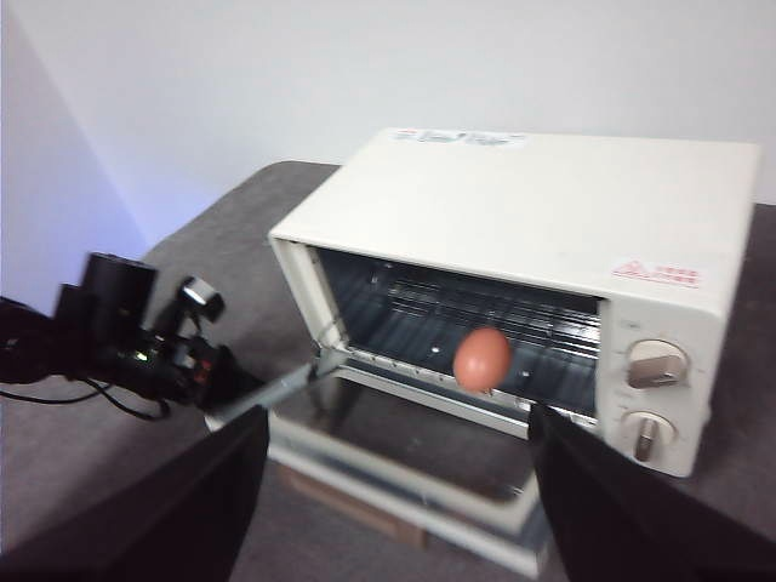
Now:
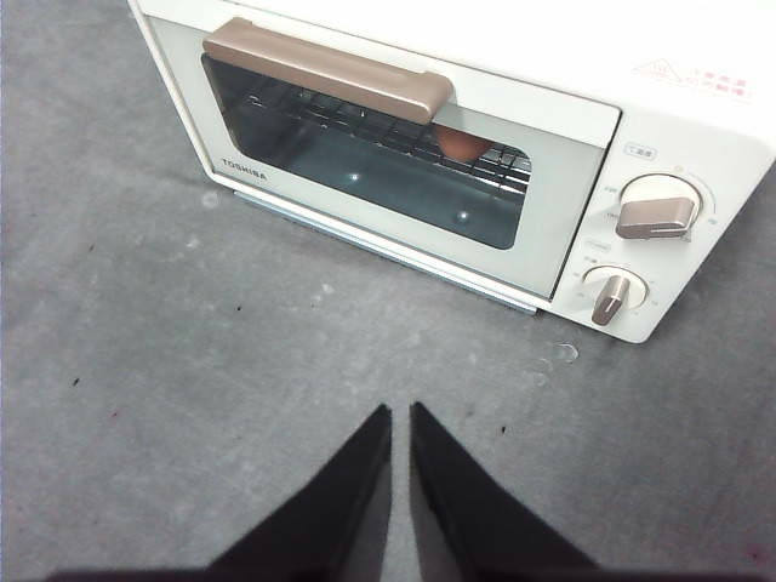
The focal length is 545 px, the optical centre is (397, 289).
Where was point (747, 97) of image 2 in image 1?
[696, 283]
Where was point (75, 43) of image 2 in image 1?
[224, 266]
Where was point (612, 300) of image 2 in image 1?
[646, 439]
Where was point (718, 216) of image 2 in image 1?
[703, 367]
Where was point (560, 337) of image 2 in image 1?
hidden
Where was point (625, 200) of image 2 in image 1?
[632, 359]
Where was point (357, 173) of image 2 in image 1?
[435, 347]
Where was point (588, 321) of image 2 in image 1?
[634, 459]
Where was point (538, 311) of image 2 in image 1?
hidden
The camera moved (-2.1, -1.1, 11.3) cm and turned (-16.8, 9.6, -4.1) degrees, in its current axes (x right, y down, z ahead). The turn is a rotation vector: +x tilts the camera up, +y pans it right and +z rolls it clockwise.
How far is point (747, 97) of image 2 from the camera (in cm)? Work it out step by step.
In image 1: (696, 283)
Lens distortion: small
With the camera's turn undone = (696, 283) rotated by (16.8, -9.6, 4.1) degrees = (600, 142)
Disparity in x = 600 − 747 = -147 px
Pixels from centre = 600 − 397 = 203 px
Depth = (focal length × move right − pixels from centre × move ahead) / disparity = (545 × (-2.1) − 203 × 11.3) / (-147) = (-1144.5 − 2293.9) / (-147) = -3438.4 / (-147) = 23.4 cm
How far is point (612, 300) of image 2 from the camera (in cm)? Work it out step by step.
In image 1: (646, 439)
Lens distortion: small
With the camera's turn undone = (646, 439) rotated by (16.8, -9.6, 4.1) degrees = (530, 284)
Disparity in x = 530 − 612 = -82 px
Pixels from centre = 530 − 397 = 133 px
Depth = (focal length × move right − pixels from centre × move ahead) / disparity = (545 × (-2.1) − 133 × 11.3) / (-82) = (-1144.5 − 1502.9) / (-82) = -2647.4 / (-82) = 32.3 cm
